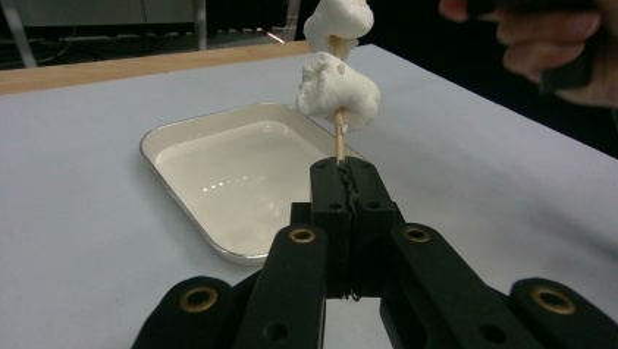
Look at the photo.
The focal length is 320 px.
Tell me which of the spot at pixel (543, 47) and the spot at pixel (15, 292) is more distant from the lens.
Answer: the spot at pixel (543, 47)
Measure the spot at pixel (543, 47) to the spot at pixel (85, 185), straight line. Roughly is fine.
Answer: 312 mm
What distance separates the spot at pixel (75, 316) from the camera? Roughly is fine.
Answer: 158 mm
The spot at pixel (140, 305) or the spot at pixel (30, 118): which one is farther away from the camera?
Answer: the spot at pixel (30, 118)
Depth of the spot at pixel (85, 185) minus depth of the spot at pixel (341, 201)? Roughly is fine.
Answer: 138 mm
I'd like to know the distance between the spot at pixel (30, 118) and the spot at pixel (15, 292). Roughly is fine.
Answer: 172 mm
